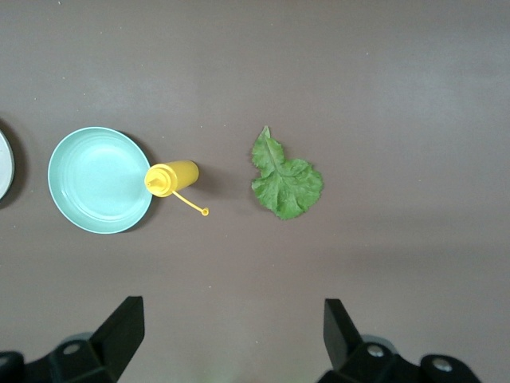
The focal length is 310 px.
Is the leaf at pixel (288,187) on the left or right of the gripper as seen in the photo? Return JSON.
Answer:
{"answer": "right"}
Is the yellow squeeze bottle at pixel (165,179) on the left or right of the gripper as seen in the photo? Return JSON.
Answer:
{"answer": "left"}
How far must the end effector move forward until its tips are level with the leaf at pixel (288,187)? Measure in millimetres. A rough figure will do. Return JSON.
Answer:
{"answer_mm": 407}
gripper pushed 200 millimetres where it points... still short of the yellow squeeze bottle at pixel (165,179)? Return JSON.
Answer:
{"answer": true}
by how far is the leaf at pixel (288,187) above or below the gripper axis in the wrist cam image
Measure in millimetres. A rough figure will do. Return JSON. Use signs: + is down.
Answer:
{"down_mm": -22}
